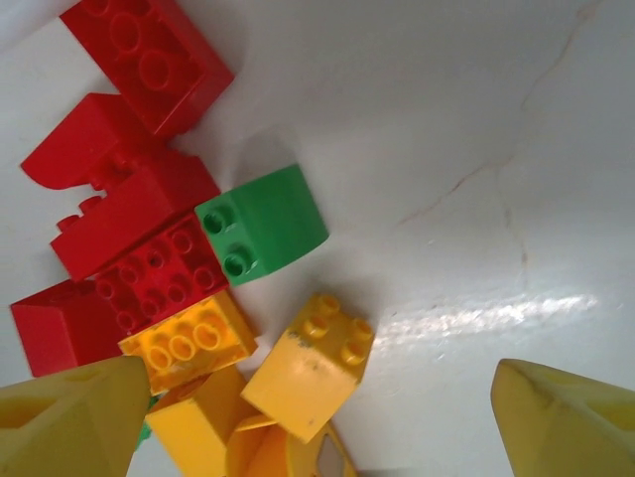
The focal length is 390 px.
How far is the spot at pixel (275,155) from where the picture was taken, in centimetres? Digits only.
15
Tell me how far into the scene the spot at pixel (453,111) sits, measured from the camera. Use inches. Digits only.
5
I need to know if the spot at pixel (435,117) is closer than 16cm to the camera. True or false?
True.
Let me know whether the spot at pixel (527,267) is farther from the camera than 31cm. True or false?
False.
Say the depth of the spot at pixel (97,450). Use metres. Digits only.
0.07
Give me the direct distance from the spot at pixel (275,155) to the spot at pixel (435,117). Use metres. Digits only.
0.06
